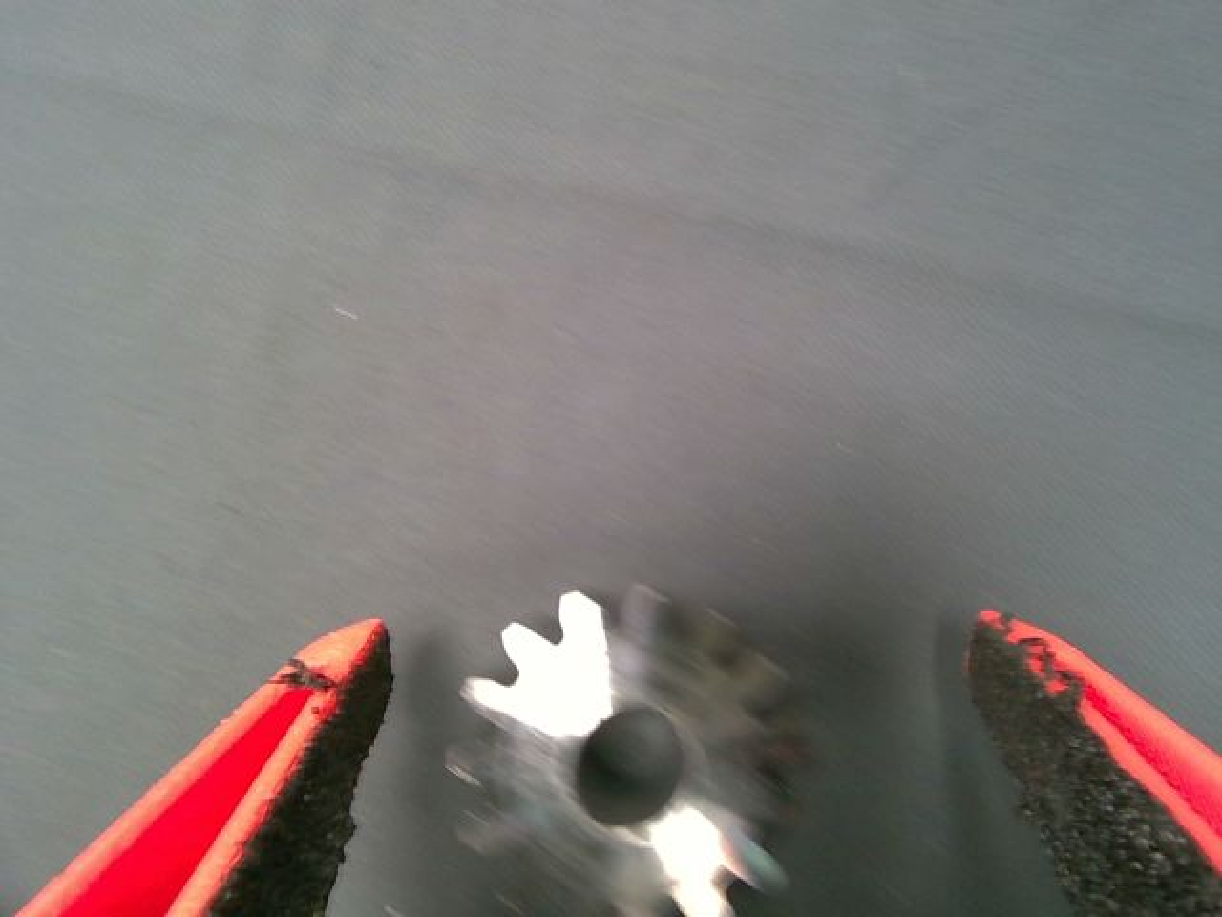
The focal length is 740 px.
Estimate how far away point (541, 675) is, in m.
0.095
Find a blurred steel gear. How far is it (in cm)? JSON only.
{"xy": [631, 757], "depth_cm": 9.1}
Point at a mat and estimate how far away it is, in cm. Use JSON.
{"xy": [611, 289], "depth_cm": 11.9}
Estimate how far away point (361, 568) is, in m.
0.111
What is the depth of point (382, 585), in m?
0.111
